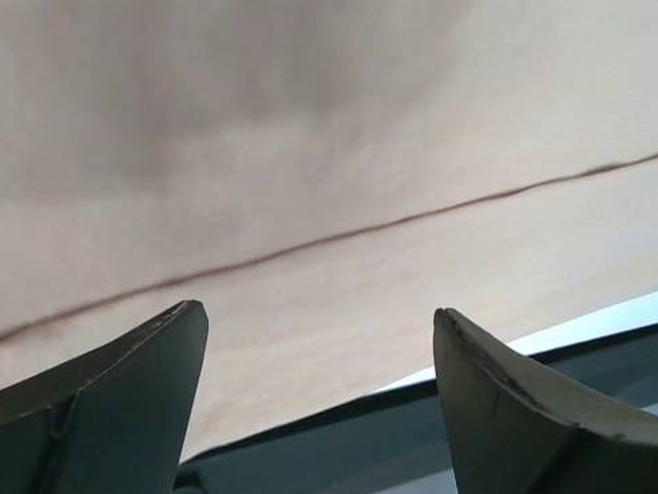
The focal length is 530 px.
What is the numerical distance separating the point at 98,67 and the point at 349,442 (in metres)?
0.284

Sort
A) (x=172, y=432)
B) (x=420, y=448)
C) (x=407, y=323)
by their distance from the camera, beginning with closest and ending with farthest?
(x=172, y=432)
(x=407, y=323)
(x=420, y=448)

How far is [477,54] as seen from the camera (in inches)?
6.86

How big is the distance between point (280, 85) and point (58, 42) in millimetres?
60

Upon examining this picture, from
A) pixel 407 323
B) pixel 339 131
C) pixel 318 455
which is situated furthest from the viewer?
pixel 318 455

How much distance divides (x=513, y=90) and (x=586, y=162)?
0.063 metres

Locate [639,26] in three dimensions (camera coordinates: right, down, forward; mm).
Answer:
(111, -78, 186)

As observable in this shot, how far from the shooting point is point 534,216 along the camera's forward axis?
0.243 metres

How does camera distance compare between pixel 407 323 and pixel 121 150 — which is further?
pixel 407 323

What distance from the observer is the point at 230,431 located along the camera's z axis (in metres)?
0.281

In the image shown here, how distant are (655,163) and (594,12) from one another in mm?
100

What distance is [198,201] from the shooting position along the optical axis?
0.180 m

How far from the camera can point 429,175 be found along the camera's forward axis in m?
0.205

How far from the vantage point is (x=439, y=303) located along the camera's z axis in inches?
10.58

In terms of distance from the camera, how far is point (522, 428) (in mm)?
78

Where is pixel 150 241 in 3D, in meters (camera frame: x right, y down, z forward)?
(-0.063, -0.002, 0.186)

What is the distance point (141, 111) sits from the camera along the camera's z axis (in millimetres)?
153

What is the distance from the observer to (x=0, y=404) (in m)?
0.078

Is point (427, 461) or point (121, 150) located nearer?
point (121, 150)

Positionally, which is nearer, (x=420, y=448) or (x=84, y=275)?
(x=84, y=275)

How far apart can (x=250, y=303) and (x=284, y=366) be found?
55 millimetres

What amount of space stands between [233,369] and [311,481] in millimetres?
170

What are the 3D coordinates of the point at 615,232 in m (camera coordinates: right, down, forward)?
(0.149, -0.008, 0.273)
